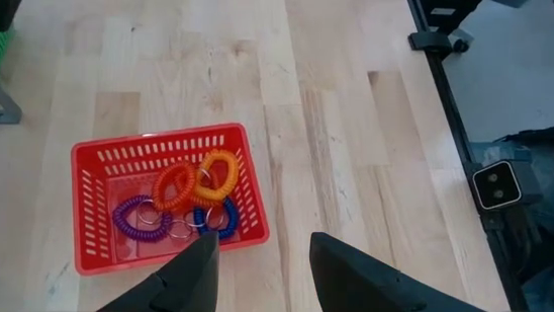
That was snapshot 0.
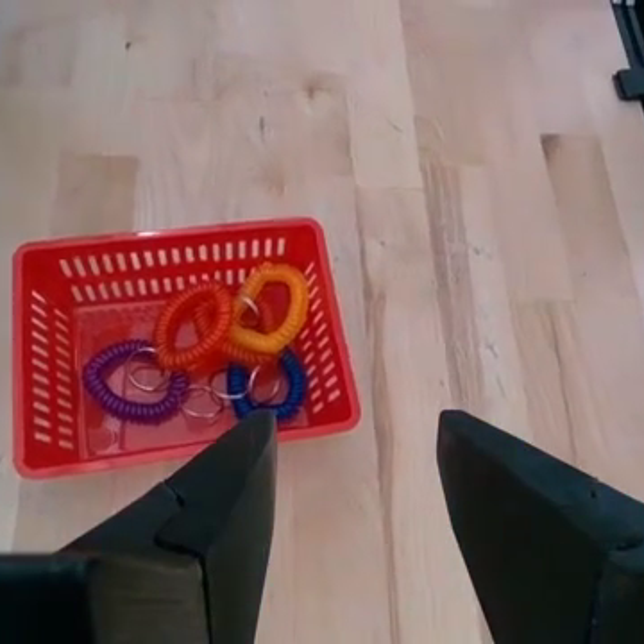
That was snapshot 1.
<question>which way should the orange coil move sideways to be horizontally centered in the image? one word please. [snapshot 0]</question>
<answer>right</answer>
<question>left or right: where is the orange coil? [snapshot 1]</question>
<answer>left</answer>
